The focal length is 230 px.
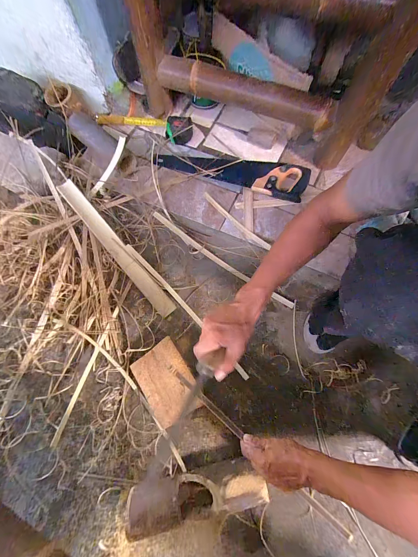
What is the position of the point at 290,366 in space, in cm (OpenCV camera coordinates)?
(20.2, 21.7, 57.3)

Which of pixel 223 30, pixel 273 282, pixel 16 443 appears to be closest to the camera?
pixel 273 282

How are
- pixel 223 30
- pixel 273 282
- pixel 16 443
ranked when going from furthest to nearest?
pixel 223 30, pixel 16 443, pixel 273 282

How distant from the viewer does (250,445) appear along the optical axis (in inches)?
18.20

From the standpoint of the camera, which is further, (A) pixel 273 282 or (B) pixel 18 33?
(B) pixel 18 33

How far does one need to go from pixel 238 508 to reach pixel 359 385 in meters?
0.368

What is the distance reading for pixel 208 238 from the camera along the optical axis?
67.1 centimetres

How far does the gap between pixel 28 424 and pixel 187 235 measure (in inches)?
23.23

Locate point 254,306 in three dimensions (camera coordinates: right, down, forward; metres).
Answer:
(0.079, 0.049, 0.404)

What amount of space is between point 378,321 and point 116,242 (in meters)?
0.683

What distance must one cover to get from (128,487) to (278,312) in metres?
0.516

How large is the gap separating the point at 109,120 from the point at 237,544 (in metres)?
1.137

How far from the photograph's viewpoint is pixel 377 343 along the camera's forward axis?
1.790ft

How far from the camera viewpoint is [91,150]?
67.7cm

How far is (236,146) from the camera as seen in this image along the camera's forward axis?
2.336 ft

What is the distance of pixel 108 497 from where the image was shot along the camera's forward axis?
48.9cm

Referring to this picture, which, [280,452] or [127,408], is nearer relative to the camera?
[280,452]

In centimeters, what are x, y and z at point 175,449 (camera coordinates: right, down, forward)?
(-7.5, 38.5, 52.0)

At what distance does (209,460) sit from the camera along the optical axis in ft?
1.663

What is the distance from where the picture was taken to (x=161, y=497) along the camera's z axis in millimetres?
465

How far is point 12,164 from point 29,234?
0.688 feet

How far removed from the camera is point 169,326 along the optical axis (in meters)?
0.600

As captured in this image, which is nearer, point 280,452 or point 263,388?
point 280,452
